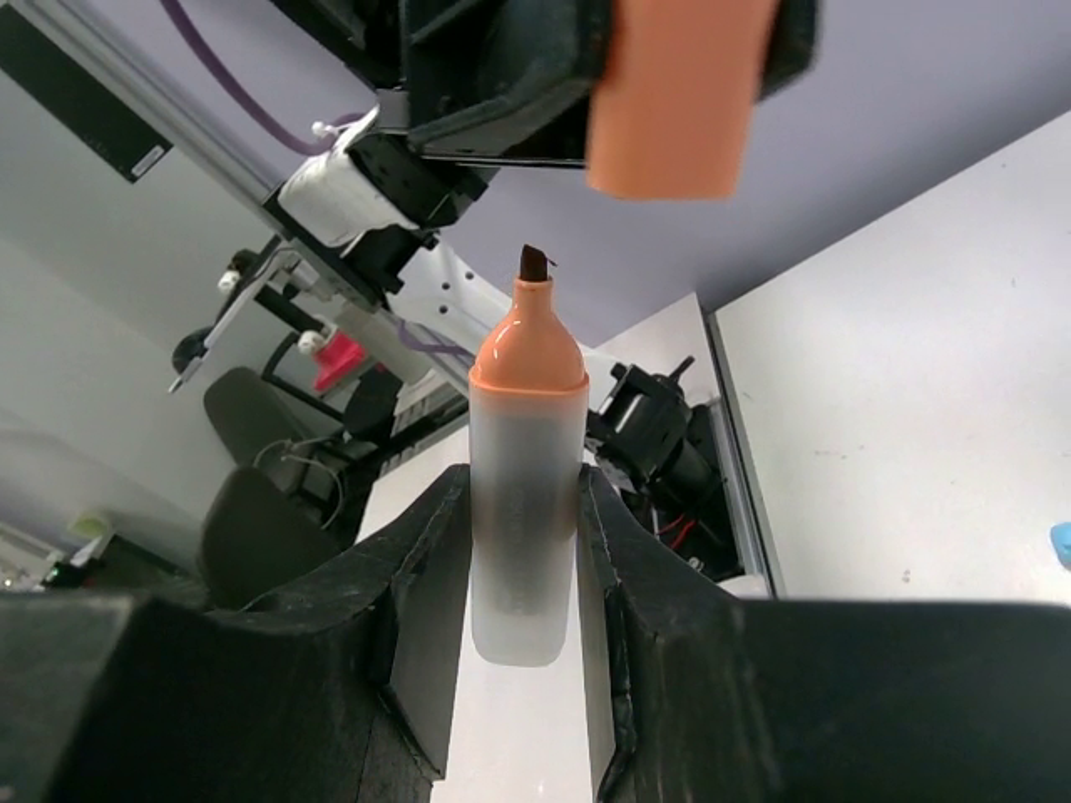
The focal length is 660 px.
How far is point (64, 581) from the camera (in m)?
2.165
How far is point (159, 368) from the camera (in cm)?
257.9
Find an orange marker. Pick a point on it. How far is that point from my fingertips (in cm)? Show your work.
Where the fingertips would meet: pixel (523, 481), depth: about 14.9 cm
Orange marker: pixel (526, 377), depth: about 12.9 cm
Forward = object depth - fingertip depth = 12.9 - 14.9 = -2.0 cm
Right of the fingertips: about 0.1 cm
Down from the fingertips: about -2.3 cm
Distance = sqrt(forward^2 + right^2 + down^2) = sqrt((-2.0)^2 + 0.1^2 + (-2.3)^2) = 3.0 cm
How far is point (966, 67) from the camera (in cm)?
63.6
